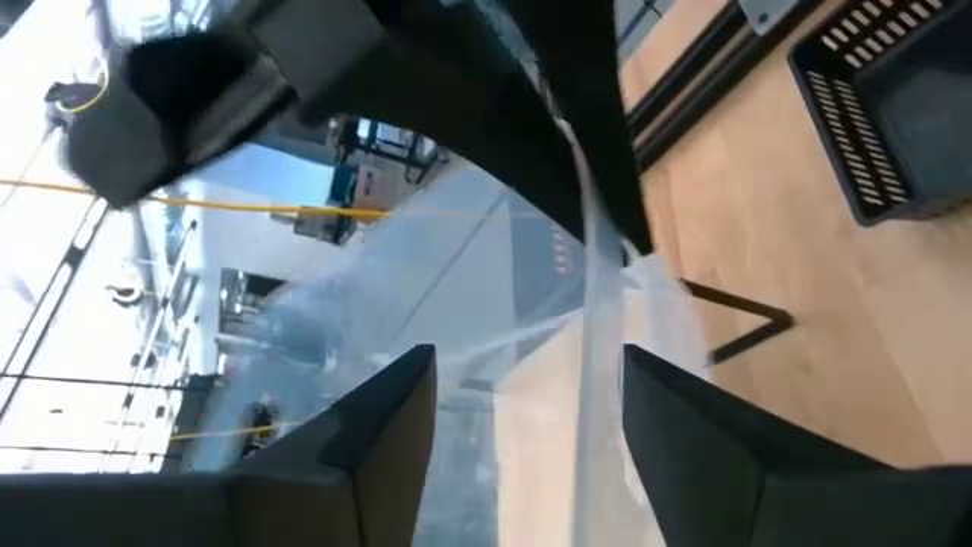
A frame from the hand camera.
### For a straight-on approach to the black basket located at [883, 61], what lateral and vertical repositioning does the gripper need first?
25.7 centimetres to the right and 8.1 centimetres up in the gripper's own frame.

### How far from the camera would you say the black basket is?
Approximately 33.2 centimetres.

